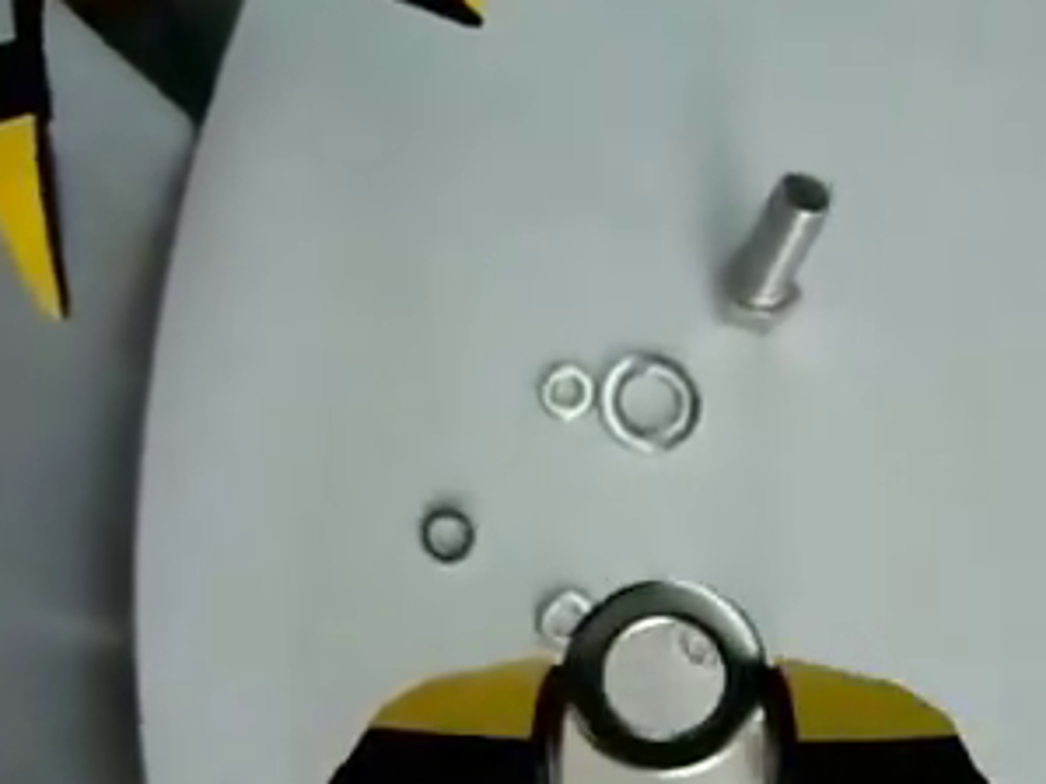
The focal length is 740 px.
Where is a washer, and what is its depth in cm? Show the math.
Location: (641, 365)
Opposite edges: (599, 404), (697, 404)
Apparent size = 697 - 599 = 98 px
True size ~ 3.4 cm
Distance from the camera = focal length * true size / apparent size = 740 * 3.4 / 98 = 25.7 cm
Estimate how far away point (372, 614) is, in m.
0.215
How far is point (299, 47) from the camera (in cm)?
31.8
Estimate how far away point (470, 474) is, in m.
0.238
